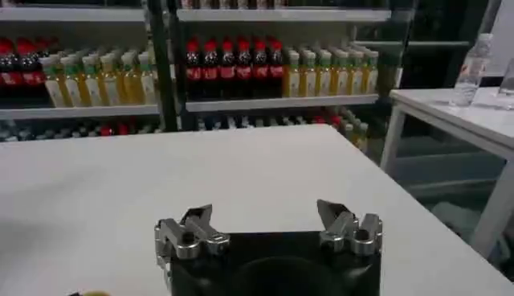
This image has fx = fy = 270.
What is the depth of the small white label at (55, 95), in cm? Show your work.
Real size: about 10.5 cm
Endpoints: (50, 80), (60, 106)
Size in pixels = sqrt((60 - 50)^2 + (106 - 80)^2) = 28 px
Distance from the camera = focal length * real size / size in pixels = 270 * 10.5 / 28 = 101.2 cm
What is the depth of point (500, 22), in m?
1.79
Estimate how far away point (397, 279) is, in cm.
30.3
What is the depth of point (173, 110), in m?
1.07
